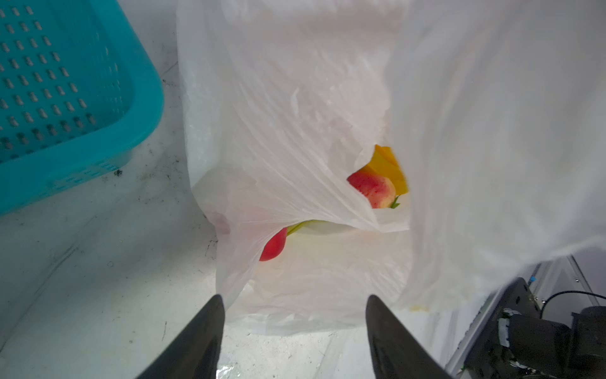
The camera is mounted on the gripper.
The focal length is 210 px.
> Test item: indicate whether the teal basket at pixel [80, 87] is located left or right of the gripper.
left
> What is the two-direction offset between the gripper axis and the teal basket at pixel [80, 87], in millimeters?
left 191 millimeters, up 77 millimeters
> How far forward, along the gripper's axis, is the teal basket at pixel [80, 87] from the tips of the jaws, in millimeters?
approximately 148 millimeters
